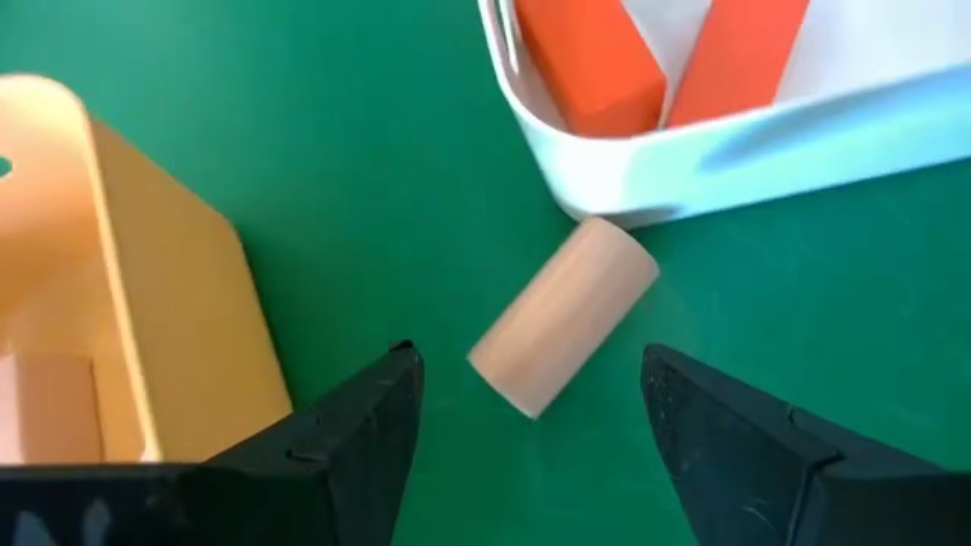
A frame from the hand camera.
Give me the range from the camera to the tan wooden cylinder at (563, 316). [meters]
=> About 0.161 meters.
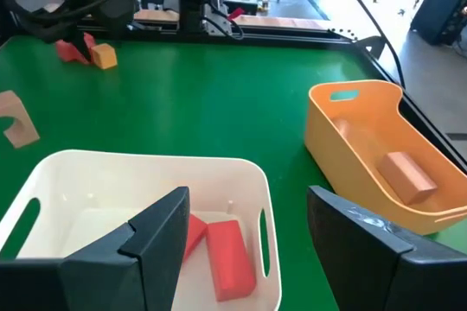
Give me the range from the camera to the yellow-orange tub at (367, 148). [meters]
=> About 0.391 meters.
